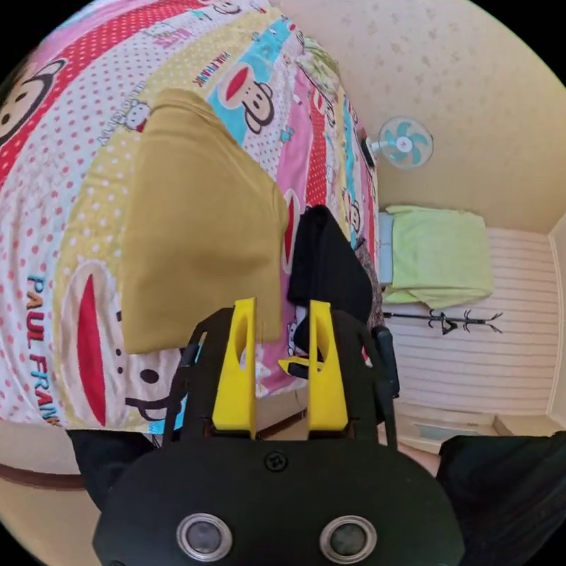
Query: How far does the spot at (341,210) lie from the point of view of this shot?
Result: Close to 26.7 in.
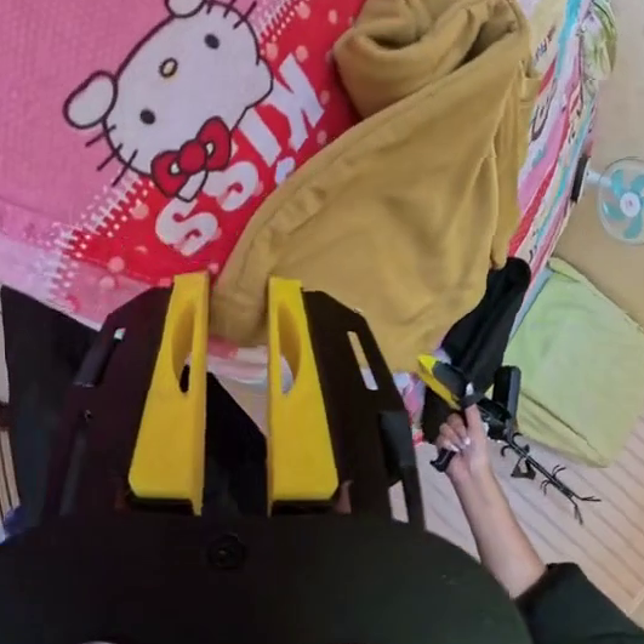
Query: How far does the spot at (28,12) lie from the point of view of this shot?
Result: Close to 2.0 in.
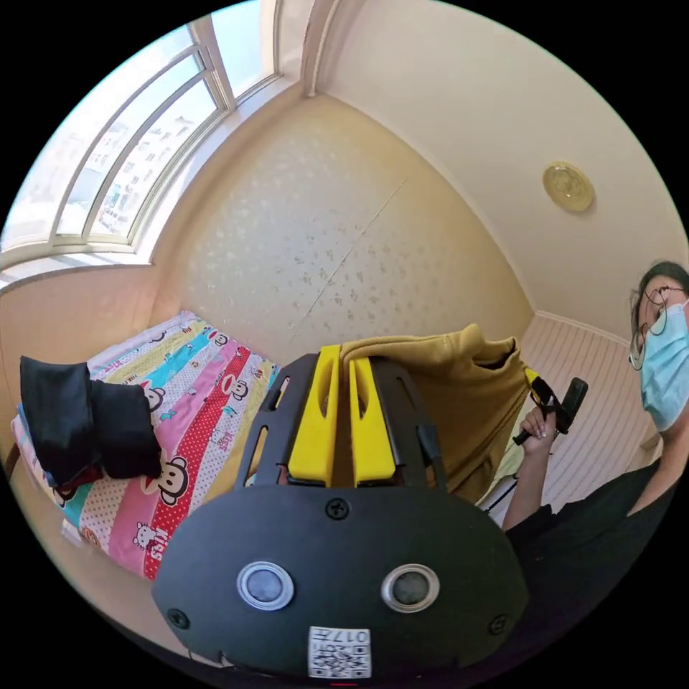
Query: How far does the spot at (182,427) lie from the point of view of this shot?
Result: Close to 27.9 in.
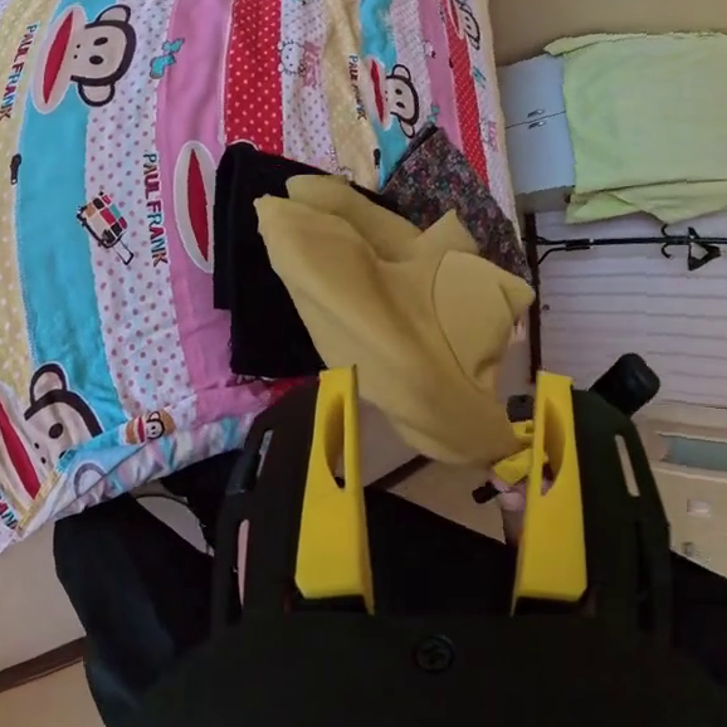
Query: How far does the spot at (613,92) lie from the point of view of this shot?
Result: Close to 43.2 in.
